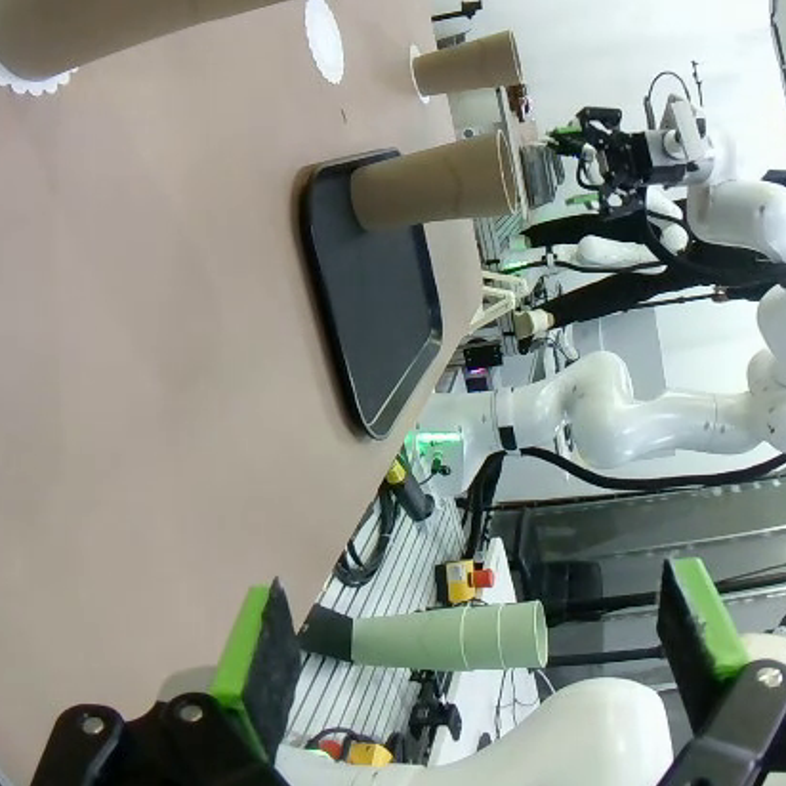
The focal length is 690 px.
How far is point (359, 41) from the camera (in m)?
0.797
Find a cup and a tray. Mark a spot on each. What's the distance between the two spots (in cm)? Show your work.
Cup: at (464, 178), depth ≈ 62.1 cm
Tray: at (374, 285), depth ≈ 76.0 cm
Difference across the image ≈ 13.4 cm
Depth difference = 76.0 - 62.1 = 13.9 cm
Distance = sqrt(difference across the image^2 + depth difference^2) = sqrt(13.4^2 + 13.9^2) = 19.3 cm
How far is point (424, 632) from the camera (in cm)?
80.2
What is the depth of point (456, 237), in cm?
115.4
